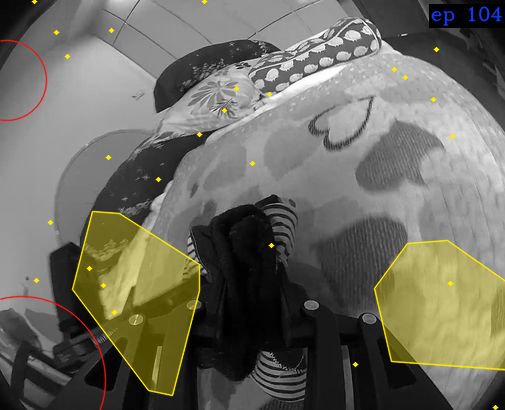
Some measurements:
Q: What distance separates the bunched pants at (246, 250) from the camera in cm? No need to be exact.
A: 11
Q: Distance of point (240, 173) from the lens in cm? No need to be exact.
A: 36
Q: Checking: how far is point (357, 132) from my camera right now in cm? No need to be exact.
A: 21
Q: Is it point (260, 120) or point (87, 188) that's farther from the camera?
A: point (87, 188)
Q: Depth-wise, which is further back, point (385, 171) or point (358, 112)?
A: point (358, 112)
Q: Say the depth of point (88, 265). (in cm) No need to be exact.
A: 15
